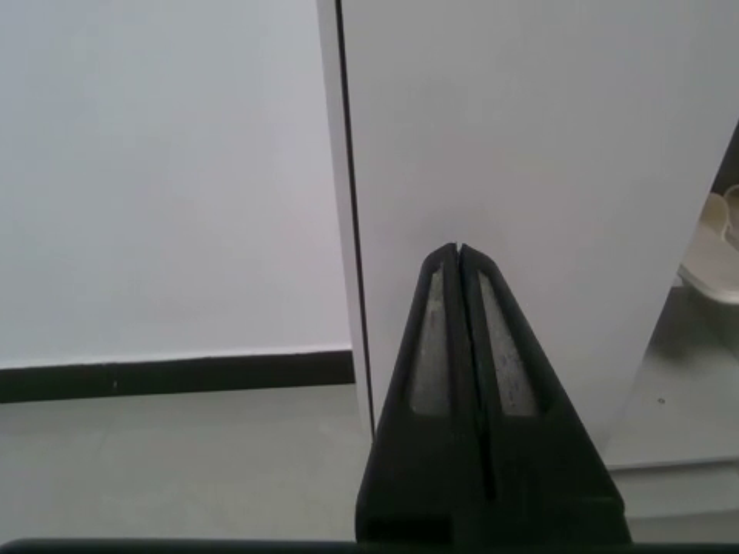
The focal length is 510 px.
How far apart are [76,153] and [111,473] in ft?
1.383

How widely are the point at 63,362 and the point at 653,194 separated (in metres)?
0.788

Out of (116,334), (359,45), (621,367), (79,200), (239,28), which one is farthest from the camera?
(116,334)

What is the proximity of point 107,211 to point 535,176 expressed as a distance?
0.519m

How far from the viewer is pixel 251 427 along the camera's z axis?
742 mm

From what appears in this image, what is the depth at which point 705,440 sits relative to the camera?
53.2 centimetres

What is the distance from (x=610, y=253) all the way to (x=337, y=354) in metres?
0.485

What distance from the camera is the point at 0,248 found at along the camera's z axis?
655 mm

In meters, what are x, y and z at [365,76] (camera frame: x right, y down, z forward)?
(-0.001, -0.103, 0.261)

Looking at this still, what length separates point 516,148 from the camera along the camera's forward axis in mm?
288

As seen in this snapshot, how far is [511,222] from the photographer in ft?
1.043

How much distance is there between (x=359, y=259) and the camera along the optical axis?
32.7 cm

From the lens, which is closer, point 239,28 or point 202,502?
point 239,28

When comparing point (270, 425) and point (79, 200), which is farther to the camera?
point (270, 425)

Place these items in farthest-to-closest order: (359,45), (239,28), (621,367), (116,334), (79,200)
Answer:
(116,334) > (79,200) > (239,28) > (621,367) > (359,45)

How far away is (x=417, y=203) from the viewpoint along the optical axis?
307mm

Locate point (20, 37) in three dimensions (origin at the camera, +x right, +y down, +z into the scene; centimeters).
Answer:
(-32.9, -22.7, 51.5)

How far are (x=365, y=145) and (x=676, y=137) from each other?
185 mm

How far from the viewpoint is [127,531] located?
0.629 metres

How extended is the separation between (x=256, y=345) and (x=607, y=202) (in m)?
0.556

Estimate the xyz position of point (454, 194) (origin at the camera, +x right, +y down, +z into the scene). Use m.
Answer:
(0.052, -0.050, 0.305)

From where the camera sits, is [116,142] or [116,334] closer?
[116,142]

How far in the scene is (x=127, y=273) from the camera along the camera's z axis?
2.214 ft
